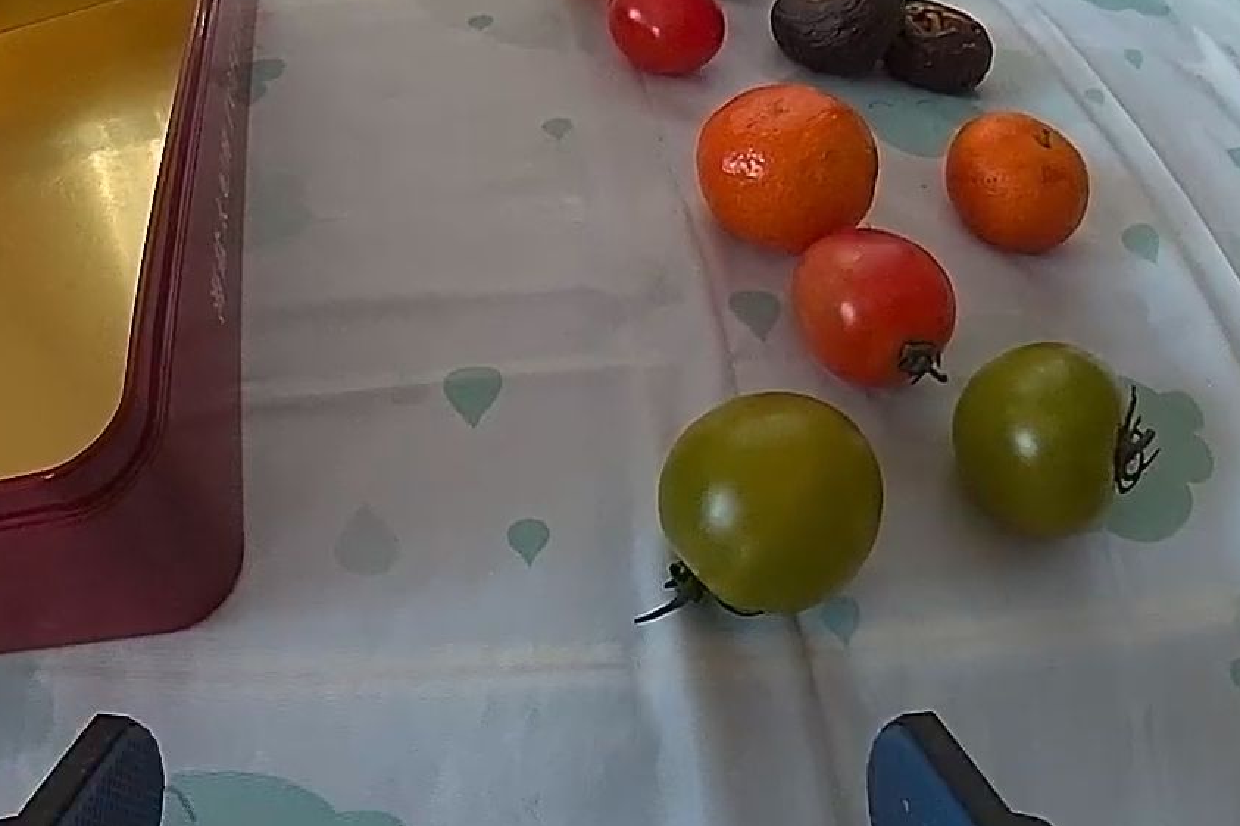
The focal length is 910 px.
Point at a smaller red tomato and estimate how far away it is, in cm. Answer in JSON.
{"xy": [667, 22], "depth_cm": 21.5}
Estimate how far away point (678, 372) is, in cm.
18.0
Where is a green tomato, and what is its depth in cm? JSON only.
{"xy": [772, 487], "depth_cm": 13.2}
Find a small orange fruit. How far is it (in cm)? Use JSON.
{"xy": [781, 156], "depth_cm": 17.5}
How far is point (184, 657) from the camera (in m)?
0.149
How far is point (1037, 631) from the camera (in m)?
0.150
